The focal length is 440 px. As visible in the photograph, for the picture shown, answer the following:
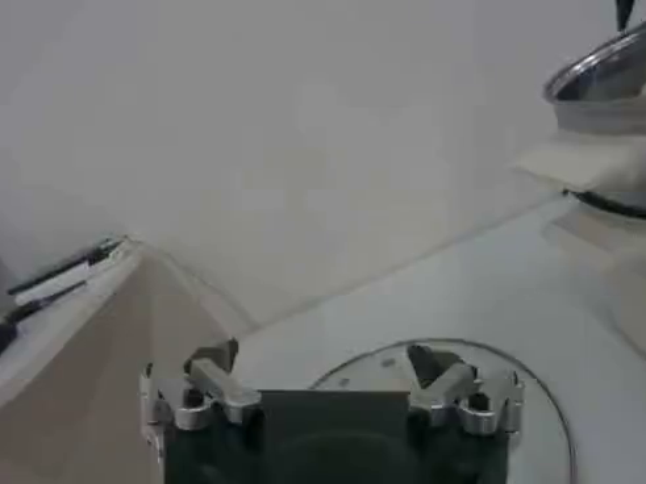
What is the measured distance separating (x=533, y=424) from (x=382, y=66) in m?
0.452

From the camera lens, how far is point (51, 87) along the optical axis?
0.588 m

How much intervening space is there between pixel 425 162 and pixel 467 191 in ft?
0.255

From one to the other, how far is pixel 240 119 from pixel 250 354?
0.351 m

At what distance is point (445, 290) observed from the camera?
1.870 feet

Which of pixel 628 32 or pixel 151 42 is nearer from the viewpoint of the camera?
pixel 628 32

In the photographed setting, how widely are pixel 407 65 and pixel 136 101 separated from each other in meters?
0.376

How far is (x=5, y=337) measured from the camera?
470 millimetres

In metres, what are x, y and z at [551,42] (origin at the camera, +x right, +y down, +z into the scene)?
(0.298, -0.260, 0.576)

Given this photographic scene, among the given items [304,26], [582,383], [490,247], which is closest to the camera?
[582,383]

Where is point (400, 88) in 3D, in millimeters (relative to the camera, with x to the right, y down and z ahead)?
(105, -207, 592)

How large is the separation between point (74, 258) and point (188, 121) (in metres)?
0.280

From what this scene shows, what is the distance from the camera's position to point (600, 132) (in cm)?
26.5

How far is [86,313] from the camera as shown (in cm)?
48.5

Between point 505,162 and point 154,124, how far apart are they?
19.83 inches

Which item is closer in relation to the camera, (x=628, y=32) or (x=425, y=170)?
(x=628, y=32)

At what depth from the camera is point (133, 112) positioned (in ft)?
1.965

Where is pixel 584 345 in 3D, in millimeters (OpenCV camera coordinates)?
(231, 91, 392)

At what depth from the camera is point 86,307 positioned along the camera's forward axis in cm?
49.2

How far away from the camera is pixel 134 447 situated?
31.99 inches

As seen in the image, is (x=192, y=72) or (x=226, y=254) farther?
(x=226, y=254)

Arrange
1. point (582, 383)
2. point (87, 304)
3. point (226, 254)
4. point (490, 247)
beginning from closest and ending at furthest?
1. point (582, 383)
2. point (87, 304)
3. point (490, 247)
4. point (226, 254)

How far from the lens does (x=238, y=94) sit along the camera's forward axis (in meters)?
0.592
